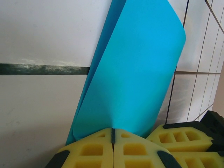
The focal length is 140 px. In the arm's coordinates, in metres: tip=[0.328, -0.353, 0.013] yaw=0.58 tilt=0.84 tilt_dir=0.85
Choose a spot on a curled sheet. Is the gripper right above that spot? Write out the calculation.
Curled sheet: at (136, 70)
Going straight down, the gripper lands at: (110, 133)
Error right in the picture ≈ 0.024 m
Error up in the picture ≈ 0.042 m
Picture right, in the arm's axes = (cos(yaw), sin(yaw)) = (cos(0.58), sin(0.58)) = (0.836, 0.548)
Picture up, in the arm's axes = (-sin(yaw), cos(yaw)) = (-0.548, 0.836)
Move = error right × picture right + error up × picture up = 0.024 × (0.836, 0.548) + 0.042 × (-0.548, 0.836) = (-0.003, 0.048) m
Goal = tip + move = (0.328, -0.353) + (-0.003, 0.048) = (0.325, -0.305) m
Length of the move = √((-0.003)² + 0.048²) = 0.048 m
Lined up (within 0.02 m)? 0.048 ≥ 0.02, so no
